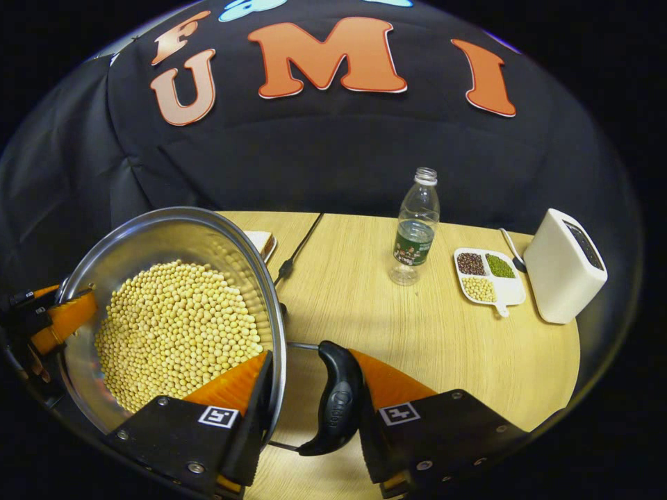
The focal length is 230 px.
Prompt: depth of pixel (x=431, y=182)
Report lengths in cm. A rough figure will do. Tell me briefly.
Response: Pixel (x=431, y=182) is at a depth of 28cm.

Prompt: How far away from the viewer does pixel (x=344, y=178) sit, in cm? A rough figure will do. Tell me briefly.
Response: The distance from the camera to pixel (x=344, y=178) is 59cm.

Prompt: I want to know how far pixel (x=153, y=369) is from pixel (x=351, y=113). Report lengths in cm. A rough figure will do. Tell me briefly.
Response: Pixel (x=153, y=369) and pixel (x=351, y=113) are 63cm apart.

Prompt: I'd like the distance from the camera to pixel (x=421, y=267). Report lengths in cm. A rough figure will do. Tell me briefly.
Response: Pixel (x=421, y=267) sits 38cm from the camera.

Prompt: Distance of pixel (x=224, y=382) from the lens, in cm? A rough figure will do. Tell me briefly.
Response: Measured from the camera, pixel (x=224, y=382) is 8cm away.

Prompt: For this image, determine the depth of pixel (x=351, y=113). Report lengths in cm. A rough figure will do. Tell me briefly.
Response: The depth at pixel (x=351, y=113) is 44cm.

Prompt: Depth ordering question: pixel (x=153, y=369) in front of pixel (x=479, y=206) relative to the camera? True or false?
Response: True.

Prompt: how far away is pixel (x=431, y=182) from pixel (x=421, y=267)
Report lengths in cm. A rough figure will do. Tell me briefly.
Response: The estimated distance from pixel (x=431, y=182) to pixel (x=421, y=267) is 17cm.

